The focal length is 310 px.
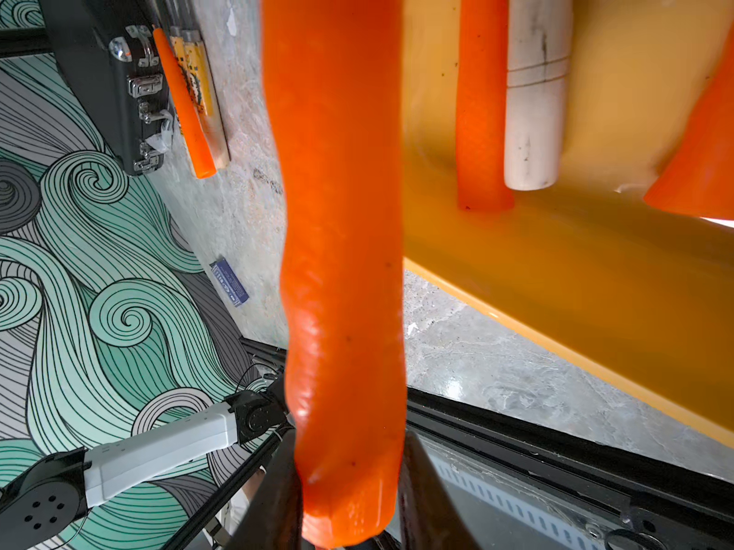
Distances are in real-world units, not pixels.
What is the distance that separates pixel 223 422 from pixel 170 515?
18.26 inches

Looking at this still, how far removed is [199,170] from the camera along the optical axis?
345 mm

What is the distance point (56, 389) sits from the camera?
0.617 m

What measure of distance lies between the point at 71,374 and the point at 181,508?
0.400 meters

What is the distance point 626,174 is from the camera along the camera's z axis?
147mm

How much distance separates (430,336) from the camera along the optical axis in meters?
0.303

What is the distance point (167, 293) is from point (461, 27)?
82.1 cm

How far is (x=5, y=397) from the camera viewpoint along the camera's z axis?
1.871 feet

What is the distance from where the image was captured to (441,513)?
0.065m

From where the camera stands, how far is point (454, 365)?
0.301 m

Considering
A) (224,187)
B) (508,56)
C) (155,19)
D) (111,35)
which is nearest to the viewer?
(508,56)

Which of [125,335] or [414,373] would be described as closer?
[414,373]

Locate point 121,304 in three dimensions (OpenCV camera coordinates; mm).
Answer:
(-577, 64, 686)

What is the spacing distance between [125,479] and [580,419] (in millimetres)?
551

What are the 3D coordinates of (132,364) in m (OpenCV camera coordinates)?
(-0.559, 0.198, 0.699)

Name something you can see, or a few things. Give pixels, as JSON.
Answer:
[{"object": "orange-handled sickle", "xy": [341, 285]}]

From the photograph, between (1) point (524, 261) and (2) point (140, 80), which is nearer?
(1) point (524, 261)

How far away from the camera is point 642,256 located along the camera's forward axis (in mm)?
151
